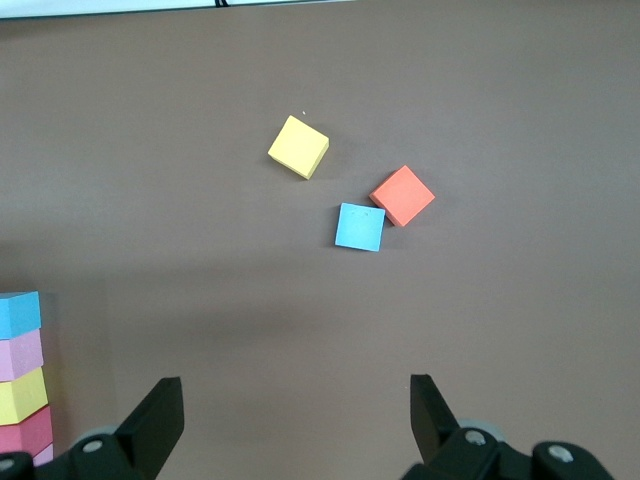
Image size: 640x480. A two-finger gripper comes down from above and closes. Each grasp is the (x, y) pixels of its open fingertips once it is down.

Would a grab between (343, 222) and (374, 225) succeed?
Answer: No

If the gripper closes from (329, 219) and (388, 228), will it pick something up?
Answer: Yes

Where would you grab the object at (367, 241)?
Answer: [[331, 222], [385, 231]]

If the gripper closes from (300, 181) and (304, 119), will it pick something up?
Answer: Yes

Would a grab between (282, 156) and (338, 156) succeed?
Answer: No

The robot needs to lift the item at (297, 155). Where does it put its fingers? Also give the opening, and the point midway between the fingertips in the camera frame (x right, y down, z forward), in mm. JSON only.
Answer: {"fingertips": [[275, 135], [324, 165]], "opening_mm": 83, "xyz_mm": [-32, -131, 553]}

